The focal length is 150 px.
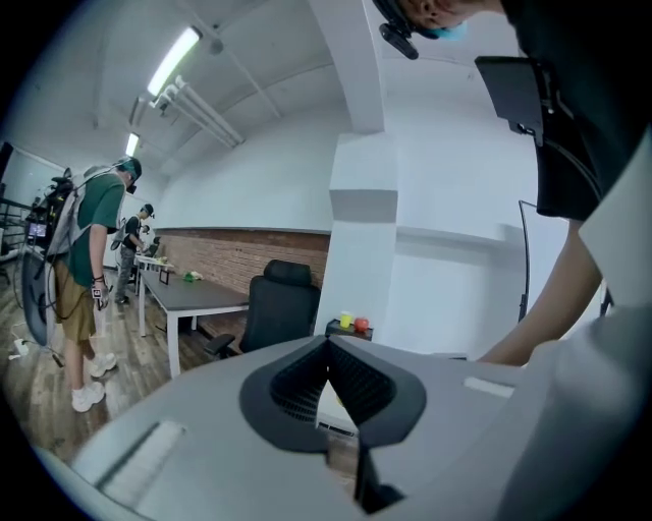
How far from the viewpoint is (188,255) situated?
6.707ft

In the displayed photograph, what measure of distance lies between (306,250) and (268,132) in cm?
177.6

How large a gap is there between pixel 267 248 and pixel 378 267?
3.496ft

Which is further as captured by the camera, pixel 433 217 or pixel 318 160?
pixel 318 160

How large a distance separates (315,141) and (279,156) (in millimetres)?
422

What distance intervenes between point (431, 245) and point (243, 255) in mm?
1746

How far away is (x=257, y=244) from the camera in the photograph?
1.52m

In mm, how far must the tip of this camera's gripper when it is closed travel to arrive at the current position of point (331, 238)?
948

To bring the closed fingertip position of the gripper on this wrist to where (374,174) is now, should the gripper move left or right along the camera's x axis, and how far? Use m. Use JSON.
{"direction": "right", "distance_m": 0.285}

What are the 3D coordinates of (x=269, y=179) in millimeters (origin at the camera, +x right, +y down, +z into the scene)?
(-580, -827, 1439)

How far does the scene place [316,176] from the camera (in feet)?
4.09

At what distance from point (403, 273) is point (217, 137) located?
2.98 metres

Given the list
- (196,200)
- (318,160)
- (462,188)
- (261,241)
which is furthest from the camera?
(196,200)

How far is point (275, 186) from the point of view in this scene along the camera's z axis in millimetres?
1386

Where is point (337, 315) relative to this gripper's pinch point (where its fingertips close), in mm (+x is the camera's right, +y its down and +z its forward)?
(67, 303, 825)

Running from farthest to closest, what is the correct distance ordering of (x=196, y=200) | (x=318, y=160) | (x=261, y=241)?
(x=196, y=200), (x=261, y=241), (x=318, y=160)

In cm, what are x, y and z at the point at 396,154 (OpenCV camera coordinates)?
(45.2, -67.2, 81.9)

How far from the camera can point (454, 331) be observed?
0.82m

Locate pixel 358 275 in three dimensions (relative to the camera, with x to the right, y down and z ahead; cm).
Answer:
(19.9, 9.8, 93.6)

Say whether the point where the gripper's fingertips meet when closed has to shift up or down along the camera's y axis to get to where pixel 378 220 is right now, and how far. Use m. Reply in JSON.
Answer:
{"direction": "up", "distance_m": 0.304}

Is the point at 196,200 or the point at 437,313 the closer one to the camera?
the point at 437,313

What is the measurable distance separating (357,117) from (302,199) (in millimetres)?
755

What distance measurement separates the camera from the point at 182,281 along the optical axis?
1.27m

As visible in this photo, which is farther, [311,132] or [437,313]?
[311,132]

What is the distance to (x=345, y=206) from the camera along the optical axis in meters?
0.96

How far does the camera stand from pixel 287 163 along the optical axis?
1.40 metres

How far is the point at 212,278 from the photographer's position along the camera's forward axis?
1.71m
